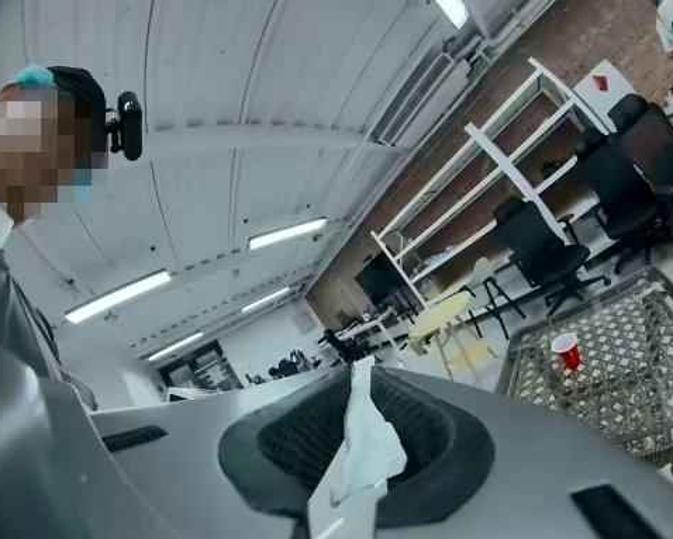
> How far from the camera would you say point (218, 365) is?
5.01 meters
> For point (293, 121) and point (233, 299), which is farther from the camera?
point (233, 299)
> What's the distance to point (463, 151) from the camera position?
1.89 meters
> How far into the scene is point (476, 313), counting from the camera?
2.56 meters
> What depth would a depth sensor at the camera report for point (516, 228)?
1.62 meters
